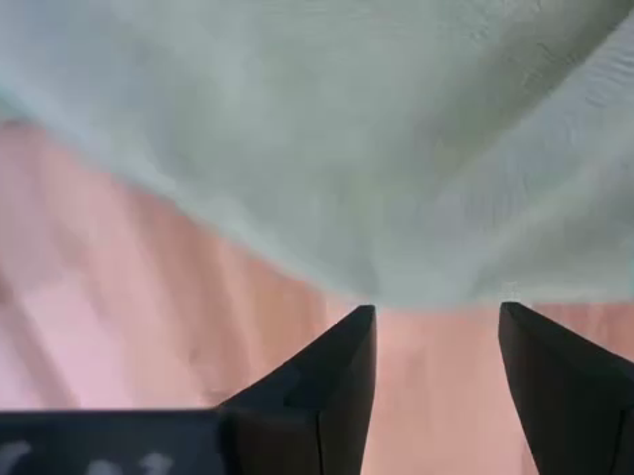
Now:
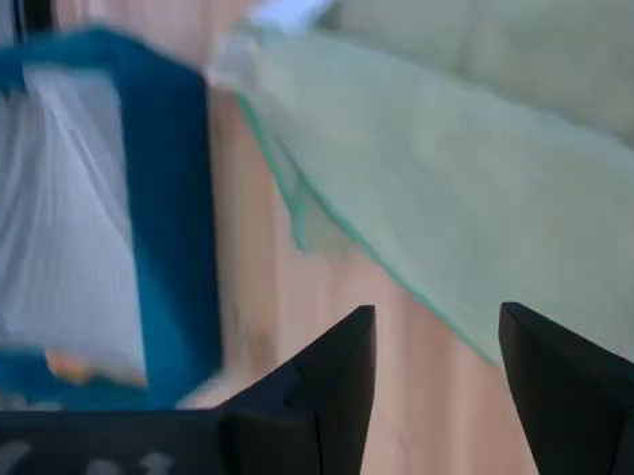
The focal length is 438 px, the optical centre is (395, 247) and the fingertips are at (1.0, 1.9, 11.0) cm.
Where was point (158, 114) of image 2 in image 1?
out of view
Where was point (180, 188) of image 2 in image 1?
out of view
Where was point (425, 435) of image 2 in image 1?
[214, 348]
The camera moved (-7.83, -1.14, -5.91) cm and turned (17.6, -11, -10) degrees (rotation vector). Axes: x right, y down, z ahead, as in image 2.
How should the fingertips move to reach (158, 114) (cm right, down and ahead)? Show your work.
Match in image 1: out of view, so can't triangulate
Estimated depth ≈ 26.7 cm
Right of the camera ≈ -14.6 cm
Down from the camera ≈ -8.2 cm
From the fingertips = (right, down, depth) - fingertips = (-14.6, -8.2, 26.7) - (1.0, 1.9, 11.0) = (-15.6, -10.1, 15.7) cm
Between the fingers? no
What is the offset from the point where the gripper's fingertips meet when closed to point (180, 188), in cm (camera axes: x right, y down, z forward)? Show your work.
Match in image 1: out of view, so can't triangulate
Estimated depth ≈ 28.6 cm
Right of the camera = (x - centre x) * depth / focal length = (180 - 395) * 28.6 / 438 = -14.0 cm
Down from the camera = (y - centre y) * depth / focal length = (188 - 247) * 28.6 / 438 = -3.9 cm
From the fingertips = (right, down, depth) - fingertips = (-14.0, -3.9, 28.6) - (1.0, 1.9, 11.0) = (-15.0, -5.8, 17.6) cm
Between the fingers? no
